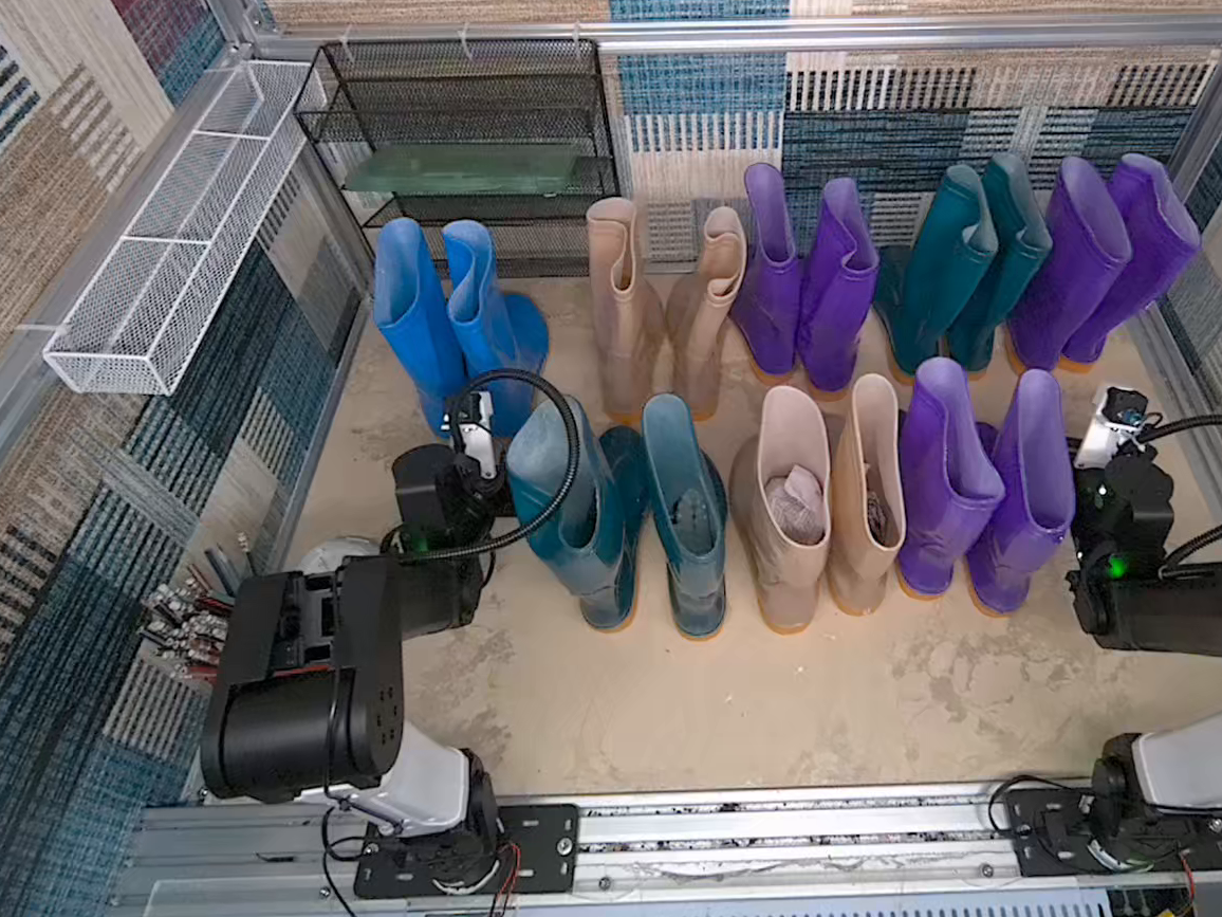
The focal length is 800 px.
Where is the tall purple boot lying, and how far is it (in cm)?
(1162, 234), 89.9 cm
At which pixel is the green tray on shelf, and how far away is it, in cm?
(395, 168), 99.7 cm
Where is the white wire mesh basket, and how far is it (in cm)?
(156, 289), 74.2 cm
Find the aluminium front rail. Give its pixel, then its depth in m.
(895, 869), 0.739 m
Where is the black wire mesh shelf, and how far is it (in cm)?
(516, 139), 109.6 cm
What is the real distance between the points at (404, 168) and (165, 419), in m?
0.385
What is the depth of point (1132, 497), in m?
0.702
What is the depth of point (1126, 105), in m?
1.072
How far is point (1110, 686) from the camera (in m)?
0.843
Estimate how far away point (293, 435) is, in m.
1.055
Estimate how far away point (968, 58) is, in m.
1.019
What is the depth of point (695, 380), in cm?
97.4
